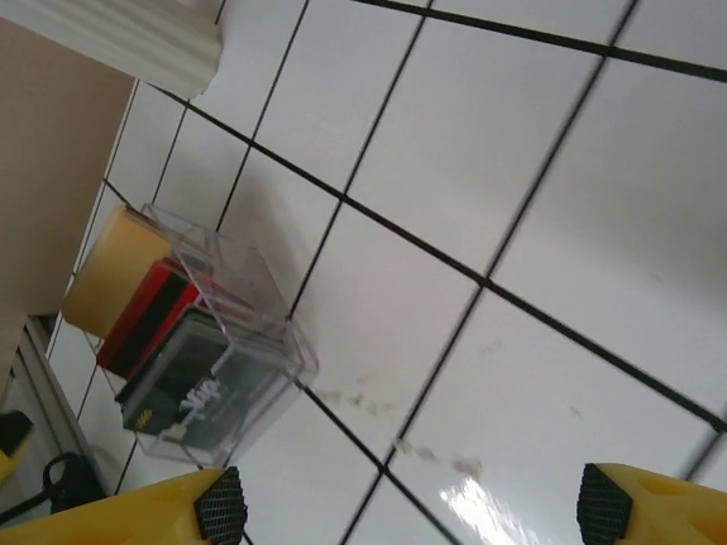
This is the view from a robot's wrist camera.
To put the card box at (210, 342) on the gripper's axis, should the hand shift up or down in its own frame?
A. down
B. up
A

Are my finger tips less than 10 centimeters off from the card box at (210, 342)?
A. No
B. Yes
A

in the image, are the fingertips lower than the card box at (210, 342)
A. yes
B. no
A

